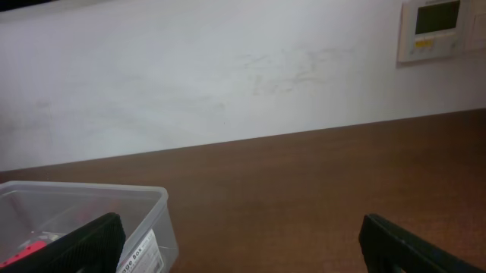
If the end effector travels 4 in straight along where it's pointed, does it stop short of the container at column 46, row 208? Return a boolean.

True

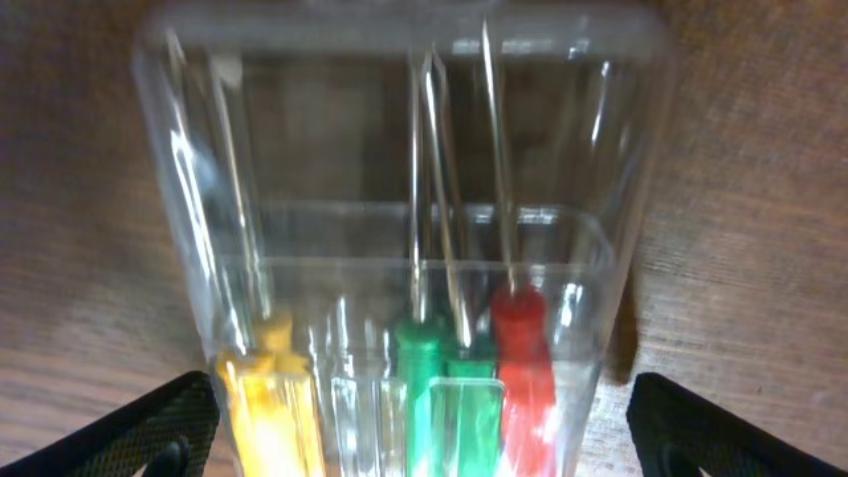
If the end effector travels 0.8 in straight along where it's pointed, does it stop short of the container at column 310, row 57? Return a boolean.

False

